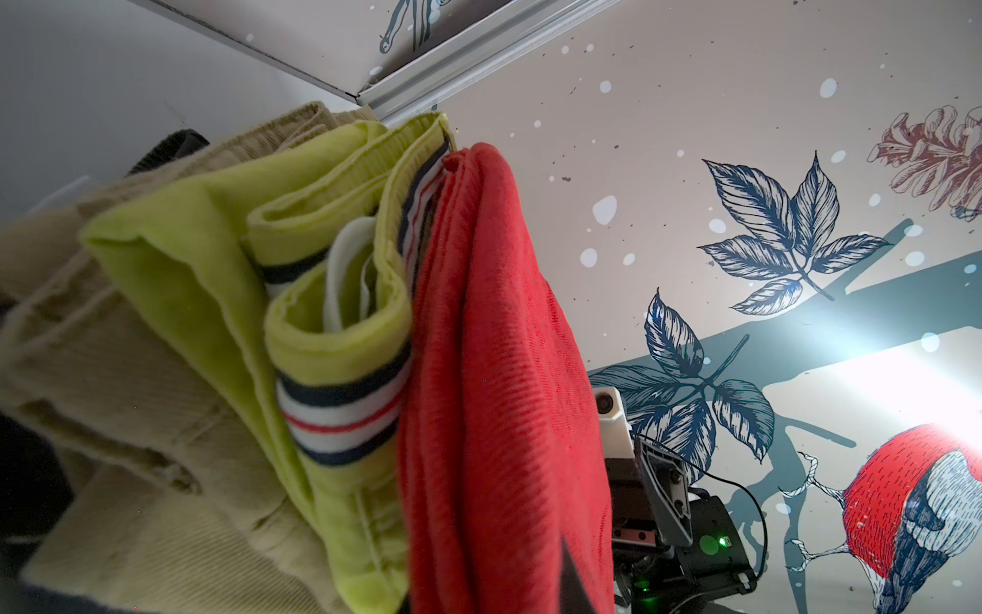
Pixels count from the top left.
> Please estimate the fingertips' distance from the yellow trousers at column 211, row 276. (Unit: m) Use a full sentence.
From the end effector fingertips to the yellow trousers at column 211, row 276 it is 0.085 m.
> How does the arm need to move the fingertips, in the gripper frame, to reach the tan trousers at column 105, row 372 (m)? Use a full sentence.
The TCP reaches the tan trousers at column 105, row 372 after a tool-frame translation of 0.076 m to the left, 0.045 m up and 0.008 m back.
